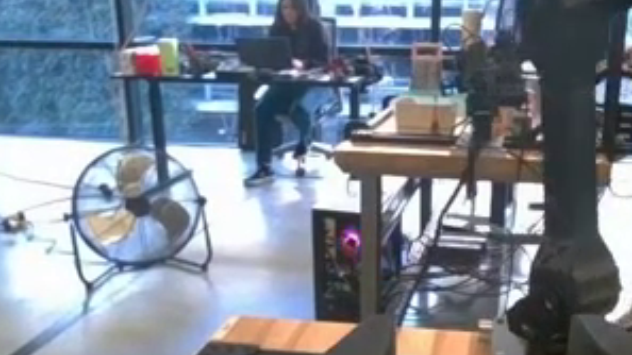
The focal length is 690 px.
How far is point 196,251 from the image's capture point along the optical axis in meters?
3.660

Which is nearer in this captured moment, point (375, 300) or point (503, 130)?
point (503, 130)

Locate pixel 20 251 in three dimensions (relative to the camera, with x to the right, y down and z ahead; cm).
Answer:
(-150.1, 39.4, 381.7)

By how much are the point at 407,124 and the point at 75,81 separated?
3508mm

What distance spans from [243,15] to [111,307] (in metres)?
2.263

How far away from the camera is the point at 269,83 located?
3.998 metres

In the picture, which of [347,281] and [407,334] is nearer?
[407,334]

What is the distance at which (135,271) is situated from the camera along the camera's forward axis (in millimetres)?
3437

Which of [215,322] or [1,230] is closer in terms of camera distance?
[215,322]

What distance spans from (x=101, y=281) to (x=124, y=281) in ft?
0.359

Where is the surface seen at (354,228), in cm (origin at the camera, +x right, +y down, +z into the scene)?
(14.7, 18.9, 254.7)

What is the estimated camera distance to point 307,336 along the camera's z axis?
847 mm

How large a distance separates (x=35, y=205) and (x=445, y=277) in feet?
8.532

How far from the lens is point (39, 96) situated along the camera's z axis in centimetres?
517.0

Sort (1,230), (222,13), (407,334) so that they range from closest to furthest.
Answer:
1. (407,334)
2. (1,230)
3. (222,13)

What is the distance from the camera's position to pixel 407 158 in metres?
1.873

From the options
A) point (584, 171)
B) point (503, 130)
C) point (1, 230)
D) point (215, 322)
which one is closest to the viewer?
point (584, 171)

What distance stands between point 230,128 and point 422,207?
1.991m

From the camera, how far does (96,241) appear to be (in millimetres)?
3366

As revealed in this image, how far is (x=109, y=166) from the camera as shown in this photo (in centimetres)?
353.0

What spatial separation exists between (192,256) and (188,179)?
38.8 centimetres

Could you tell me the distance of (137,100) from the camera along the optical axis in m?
4.826

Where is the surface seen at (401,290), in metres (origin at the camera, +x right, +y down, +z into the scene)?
(0.306, 0.401, 2.421)
